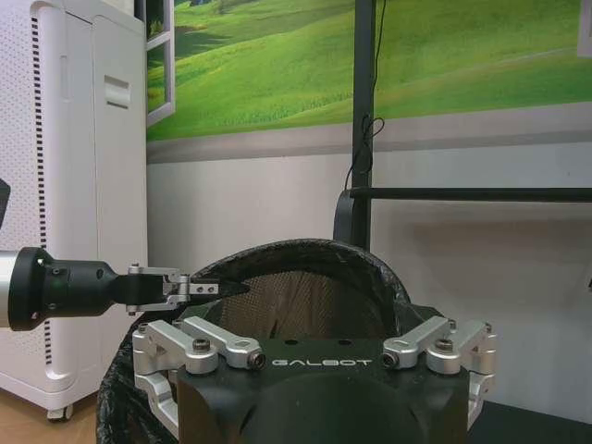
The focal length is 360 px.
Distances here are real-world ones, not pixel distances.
From pixel (332, 331) to pixel (206, 78) it is 112 centimetres.
Pixel (406, 55) lies at roughly 92 centimetres from the camera.
Between pixel (54, 313) and pixel (190, 55), the one that comes first in depth is pixel (54, 313).
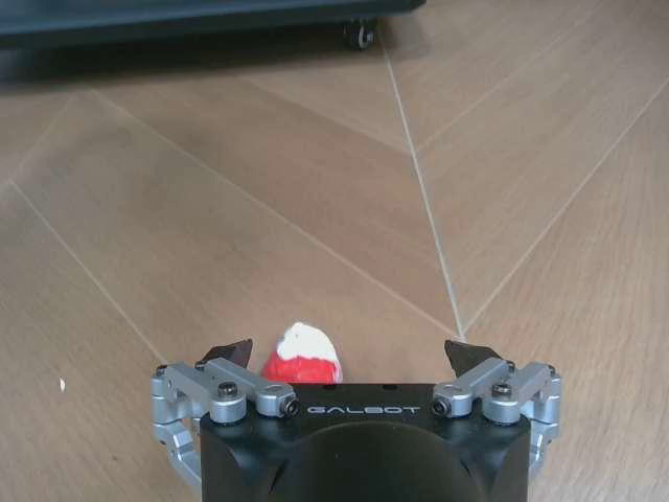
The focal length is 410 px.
From pixel (583, 137) to pixel (17, 247) it is 54 centimetres.
Pixel (17, 247) lies at roughly 36 centimetres from the camera.
Between pixel (125, 226) and pixel (72, 478), the one that comes first in depth is pixel (72, 478).
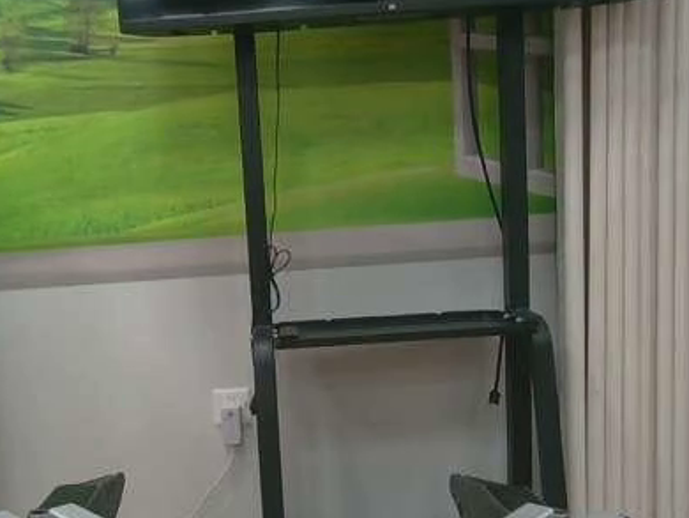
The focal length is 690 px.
From pixel (451, 281) to pixel (439, 195) it is 19 centimetres.
Pixel (414, 89) lies at roughly 153 centimetres from the camera.
Between pixel (257, 373) and pixel (439, 195), the one that comes first in depth is pixel (257, 373).
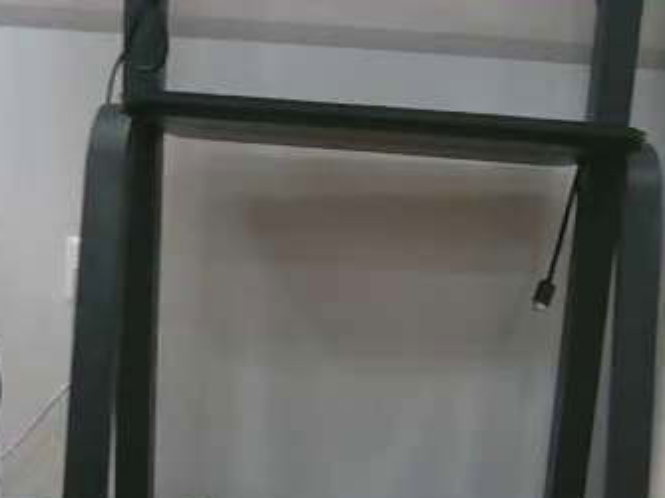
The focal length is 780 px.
From pixel (24, 98) to pixel (62, 138) it is 7 centimetres.
Pixel (403, 369) lies at roughly 102 centimetres from the camera.
Between pixel (62, 138) and pixel (104, 162), the one that comes first in depth is pixel (104, 162).
